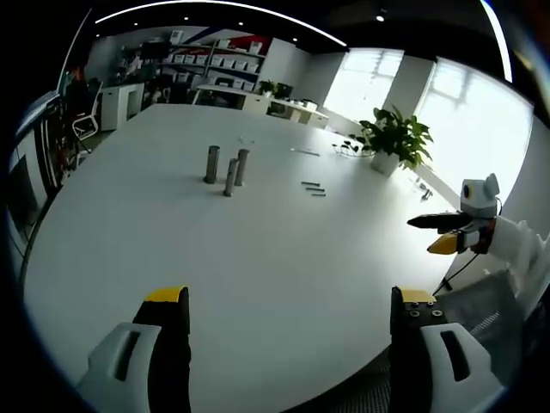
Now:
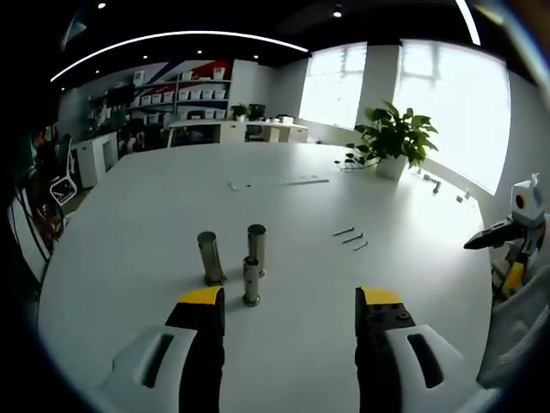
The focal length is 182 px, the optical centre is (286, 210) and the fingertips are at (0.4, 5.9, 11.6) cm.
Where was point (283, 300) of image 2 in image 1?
[247, 200]
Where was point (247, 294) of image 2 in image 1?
[225, 190]
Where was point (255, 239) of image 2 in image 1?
[242, 156]
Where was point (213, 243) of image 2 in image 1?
[217, 152]
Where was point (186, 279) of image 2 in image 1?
[189, 177]
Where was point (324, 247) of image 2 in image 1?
[291, 186]
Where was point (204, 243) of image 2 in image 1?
[212, 150]
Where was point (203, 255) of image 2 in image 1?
[208, 159]
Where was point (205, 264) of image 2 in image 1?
[208, 165]
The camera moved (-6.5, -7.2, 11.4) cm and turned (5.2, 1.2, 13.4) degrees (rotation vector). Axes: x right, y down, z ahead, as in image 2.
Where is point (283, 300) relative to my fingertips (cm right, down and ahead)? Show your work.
Same point in image 1: (247, 200)
Lens distortion: too large to triangulate
Estimated depth ~ 18.1 cm
Right of the camera ~ -0.3 cm
Down from the camera ~ 9.8 cm
From the fingertips = (right, down, depth) - fingertips = (-0.3, 9.8, 18.1) - (0.4, 5.9, 11.6) = (-0.7, 3.9, 6.5) cm
If I closed now, would that point be between the fingertips? no
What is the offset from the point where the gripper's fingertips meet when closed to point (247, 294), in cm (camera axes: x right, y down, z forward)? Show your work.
Same point in image 1: (225, 190)
Lens distortion: too large to triangulate
Estimated depth ~ 16.2 cm
Right of the camera ~ -3.8 cm
Down from the camera ~ 8.2 cm
From the fingertips = (right, down, depth) - fingertips = (-3.8, 8.2, 16.2) - (0.4, 5.9, 11.6) = (-4.2, 2.3, 4.6) cm
If I closed now, would that point be between the fingertips? no
